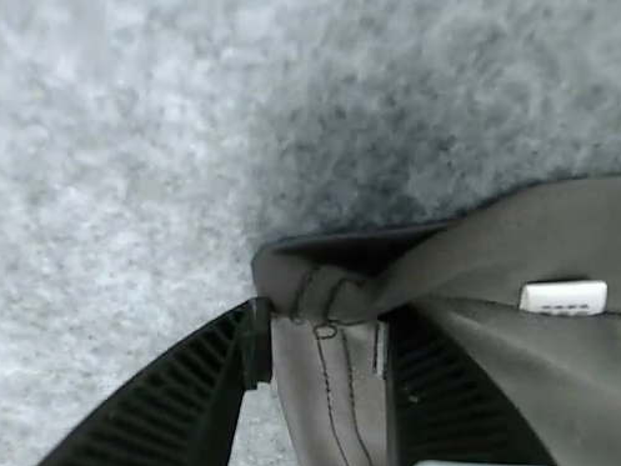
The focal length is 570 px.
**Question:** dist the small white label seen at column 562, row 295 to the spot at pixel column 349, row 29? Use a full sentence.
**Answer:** The actual distance between the small white label seen at column 562, row 295 and the spot at pixel column 349, row 29 is close to 7.2 centimetres.

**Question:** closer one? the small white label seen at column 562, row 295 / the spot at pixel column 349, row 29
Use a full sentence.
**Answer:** Comparing how far the small white label seen at column 562, row 295 and the spot at pixel column 349, row 29 are from the camera, the nearer is the spot at pixel column 349, row 29.

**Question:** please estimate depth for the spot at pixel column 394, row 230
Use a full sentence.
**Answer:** The estimated depth of the spot at pixel column 394, row 230 from the camera is 11.5 centimetres.

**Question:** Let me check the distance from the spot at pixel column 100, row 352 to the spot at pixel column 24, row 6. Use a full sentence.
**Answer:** distance from the spot at pixel column 100, row 352 to the spot at pixel column 24, row 6 is roughly 7.9 centimetres

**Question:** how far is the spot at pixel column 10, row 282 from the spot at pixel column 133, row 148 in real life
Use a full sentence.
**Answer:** The distance from the spot at pixel column 133, row 148 to the spot at pixel column 10, row 282 is 4.3 centimetres.

